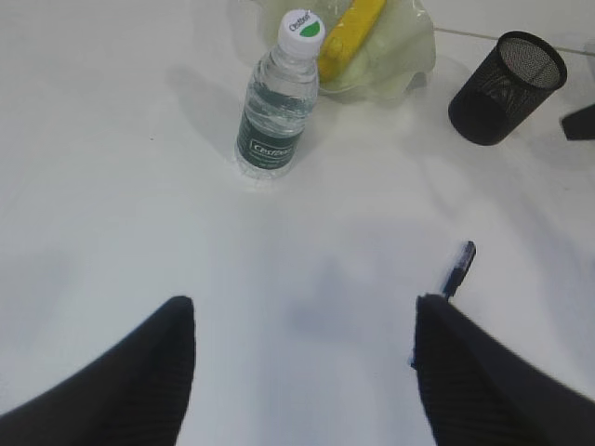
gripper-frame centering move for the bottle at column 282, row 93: 0.02 m to the left; 0.03 m up
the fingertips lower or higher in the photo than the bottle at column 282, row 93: lower
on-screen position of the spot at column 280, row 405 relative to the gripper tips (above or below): below
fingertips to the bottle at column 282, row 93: 0.27 m
